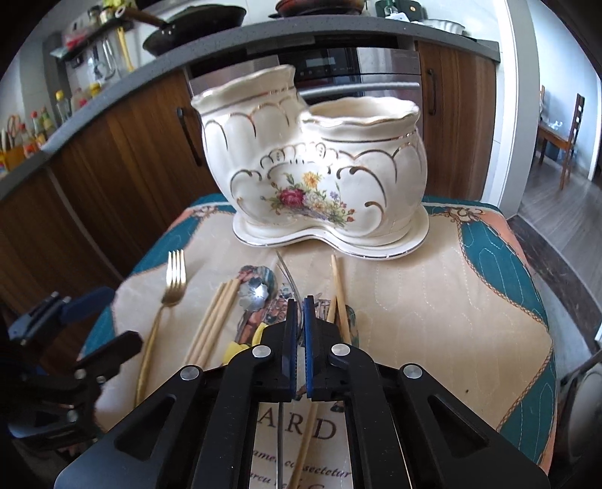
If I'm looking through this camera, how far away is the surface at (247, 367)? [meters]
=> 0.07 meters
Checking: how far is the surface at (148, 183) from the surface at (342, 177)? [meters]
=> 0.55 meters
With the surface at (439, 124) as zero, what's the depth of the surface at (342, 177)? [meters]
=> -0.44 meters
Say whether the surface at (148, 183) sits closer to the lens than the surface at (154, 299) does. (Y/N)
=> N
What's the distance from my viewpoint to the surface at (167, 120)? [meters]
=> 0.40 meters
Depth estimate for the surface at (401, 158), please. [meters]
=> 0.12 meters
